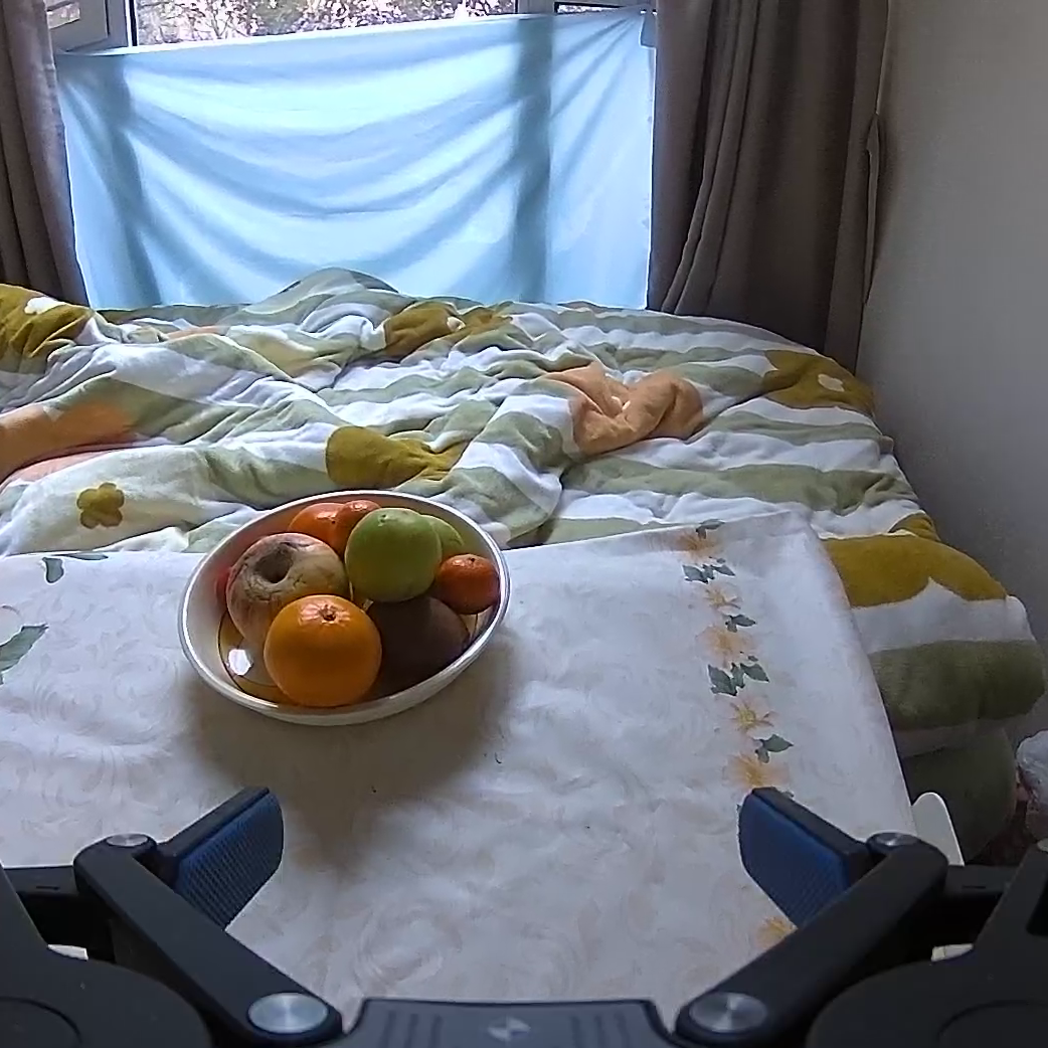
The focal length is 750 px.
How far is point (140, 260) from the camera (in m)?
1.433
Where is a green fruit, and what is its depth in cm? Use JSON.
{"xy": [391, 555], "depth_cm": 38.1}
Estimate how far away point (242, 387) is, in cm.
98.9
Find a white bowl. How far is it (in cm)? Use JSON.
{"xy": [201, 601], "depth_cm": 42.7}
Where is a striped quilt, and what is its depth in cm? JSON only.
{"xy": [50, 428], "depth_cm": 88.9}
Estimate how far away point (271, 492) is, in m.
0.852
